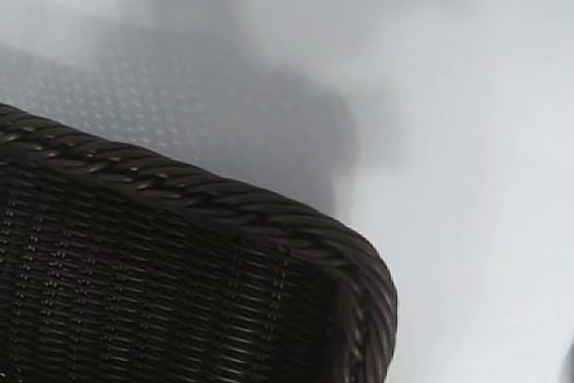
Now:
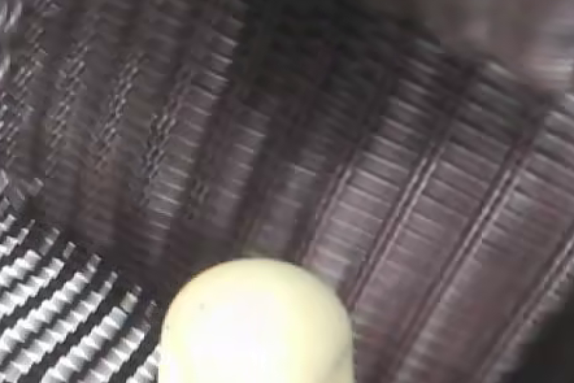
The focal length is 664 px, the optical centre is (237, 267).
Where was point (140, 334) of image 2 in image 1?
out of view
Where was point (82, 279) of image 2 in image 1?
out of view
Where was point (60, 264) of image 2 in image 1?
out of view
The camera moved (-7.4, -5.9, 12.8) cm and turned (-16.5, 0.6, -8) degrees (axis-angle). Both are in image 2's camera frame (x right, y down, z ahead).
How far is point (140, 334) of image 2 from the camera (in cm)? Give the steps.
Same point in image 1: out of view, so can't triangulate
Estimated depth ≈ 23.1 cm
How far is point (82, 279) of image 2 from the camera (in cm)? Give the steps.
Same point in image 1: out of view, so can't triangulate
Estimated depth ≈ 24.0 cm
